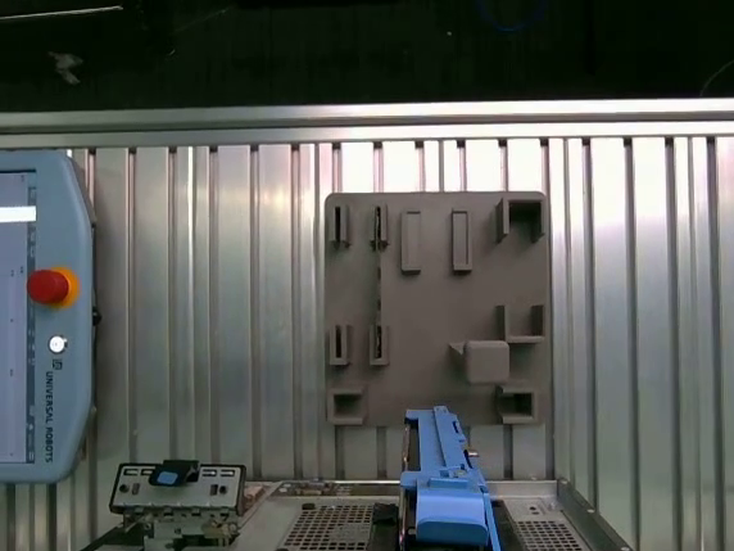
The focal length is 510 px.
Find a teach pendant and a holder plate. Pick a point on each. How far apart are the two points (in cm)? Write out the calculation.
Teach pendant: pixel (39, 323), depth ≈ 44.0 cm
Holder plate: pixel (436, 310), depth ≈ 46.8 cm
Gap in the image plane ≈ 35.0 cm
Depth gap = 46.8 - 44.0 = 2.8 cm
Distance = sqrt(gap in the image plane^2 + depth gap^2) = sqrt(35.0^2 + 2.8^2) = 35.1 cm
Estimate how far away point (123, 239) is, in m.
0.483
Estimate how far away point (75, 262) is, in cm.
43.8
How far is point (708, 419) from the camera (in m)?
0.478
